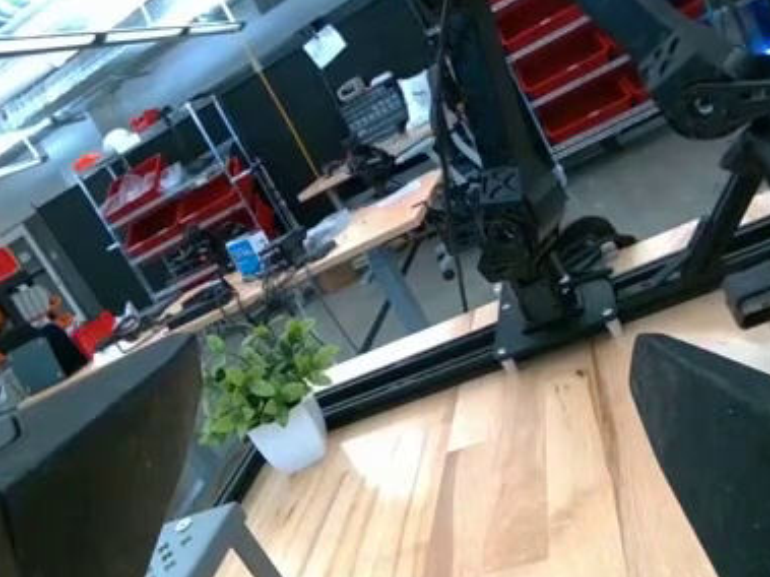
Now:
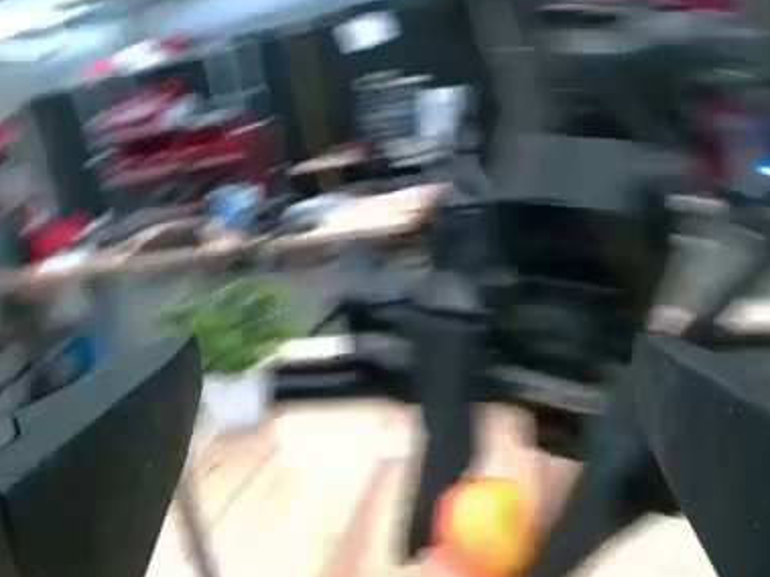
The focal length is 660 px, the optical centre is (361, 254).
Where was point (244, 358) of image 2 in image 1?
[288, 398]
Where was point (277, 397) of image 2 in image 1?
[332, 425]
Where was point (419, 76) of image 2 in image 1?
[383, 75]
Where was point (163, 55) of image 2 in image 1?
[142, 132]
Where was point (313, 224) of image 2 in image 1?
[330, 246]
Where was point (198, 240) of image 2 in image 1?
[223, 297]
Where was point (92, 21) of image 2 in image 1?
[69, 121]
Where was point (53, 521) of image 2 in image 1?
on the gripper
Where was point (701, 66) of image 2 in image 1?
moved
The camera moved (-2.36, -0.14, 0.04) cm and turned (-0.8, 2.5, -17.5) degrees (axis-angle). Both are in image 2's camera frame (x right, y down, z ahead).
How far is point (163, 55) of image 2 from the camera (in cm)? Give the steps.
Same point in image 1: (142, 132)
Lens distortion: small
With the camera's turn undone = (142, 132) rotated by (0.8, -2.5, 17.5) degrees = (159, 55)
Disparity in x = 159 − 163 = -4 px, too small to triangulate
Depth ≈ 464.4 cm
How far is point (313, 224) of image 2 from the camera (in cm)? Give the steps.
Same point in image 1: (330, 246)
Lens distortion: small
With the camera's turn undone = (330, 246) rotated by (0.8, -2.5, 17.5) degrees = (307, 224)
Disparity in x = 307 − 313 = -6 px, too small to triangulate
Depth ≈ 223.0 cm
